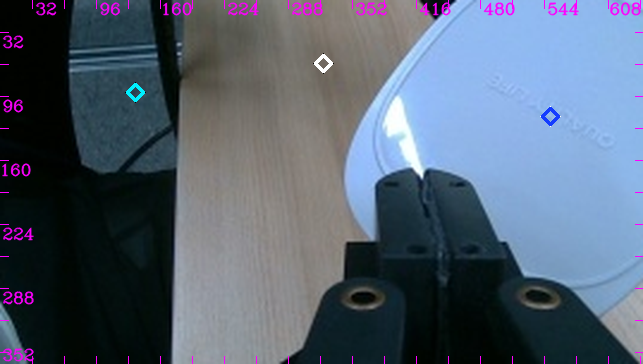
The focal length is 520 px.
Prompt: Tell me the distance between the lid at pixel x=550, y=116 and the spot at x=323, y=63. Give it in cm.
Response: 21.5

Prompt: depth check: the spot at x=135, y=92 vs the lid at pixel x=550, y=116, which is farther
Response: spot at x=135, y=92

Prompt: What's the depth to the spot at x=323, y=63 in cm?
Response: 33.8

